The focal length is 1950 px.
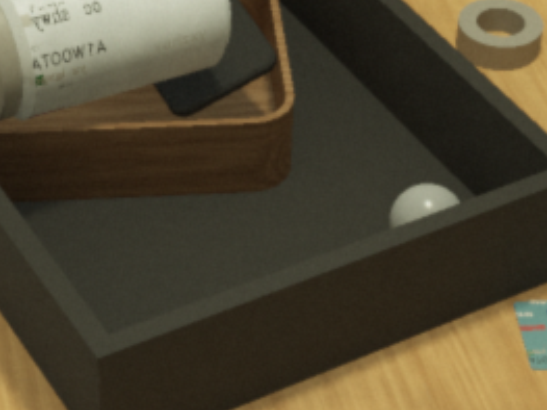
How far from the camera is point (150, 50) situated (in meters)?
1.102

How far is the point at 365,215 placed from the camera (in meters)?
1.145

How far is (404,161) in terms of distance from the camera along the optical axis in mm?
1185

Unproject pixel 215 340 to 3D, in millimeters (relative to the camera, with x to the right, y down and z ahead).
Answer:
(-30, 69, 986)

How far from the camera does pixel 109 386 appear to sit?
964 millimetres

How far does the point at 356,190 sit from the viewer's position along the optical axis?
1163mm

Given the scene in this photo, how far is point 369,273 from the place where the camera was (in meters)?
1.019

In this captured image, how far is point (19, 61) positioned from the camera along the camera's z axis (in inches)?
41.99

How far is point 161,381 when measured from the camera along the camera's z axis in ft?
3.225

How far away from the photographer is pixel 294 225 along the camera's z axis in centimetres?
113.7
